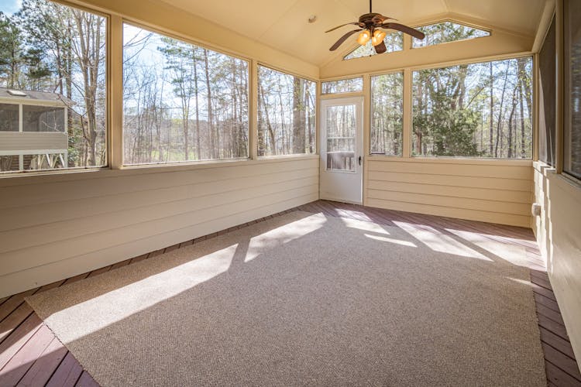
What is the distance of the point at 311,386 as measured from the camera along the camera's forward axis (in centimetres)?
170

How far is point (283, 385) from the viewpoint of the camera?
1713 millimetres

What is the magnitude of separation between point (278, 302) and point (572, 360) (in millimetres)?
1831

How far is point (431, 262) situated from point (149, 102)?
11.4ft

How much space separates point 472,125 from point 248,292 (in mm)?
4357

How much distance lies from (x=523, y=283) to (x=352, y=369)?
202cm

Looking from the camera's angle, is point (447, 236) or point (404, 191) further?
point (404, 191)

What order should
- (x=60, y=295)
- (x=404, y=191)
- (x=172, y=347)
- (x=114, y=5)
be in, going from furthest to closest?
(x=404, y=191), (x=114, y=5), (x=60, y=295), (x=172, y=347)

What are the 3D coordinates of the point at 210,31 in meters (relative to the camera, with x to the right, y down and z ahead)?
(-1.02, -2.06, 4.31)

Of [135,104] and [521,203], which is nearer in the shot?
[135,104]

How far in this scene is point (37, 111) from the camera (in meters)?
2.88

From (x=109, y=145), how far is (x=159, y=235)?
3.72 feet

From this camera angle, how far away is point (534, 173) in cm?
465

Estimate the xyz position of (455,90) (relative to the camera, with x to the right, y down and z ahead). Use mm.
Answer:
(2576, -1606, 5312)

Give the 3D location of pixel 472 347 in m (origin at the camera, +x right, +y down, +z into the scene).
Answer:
(1.09, 0.92, 2.03)

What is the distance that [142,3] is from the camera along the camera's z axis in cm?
355

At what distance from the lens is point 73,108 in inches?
123

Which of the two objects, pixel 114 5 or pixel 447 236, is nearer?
pixel 114 5

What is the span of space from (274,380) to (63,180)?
2547mm

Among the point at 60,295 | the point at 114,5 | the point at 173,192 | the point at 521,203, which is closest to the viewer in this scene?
the point at 60,295

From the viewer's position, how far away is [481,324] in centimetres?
229

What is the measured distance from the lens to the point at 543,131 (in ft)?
13.7

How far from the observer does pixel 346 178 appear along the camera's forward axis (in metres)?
6.62
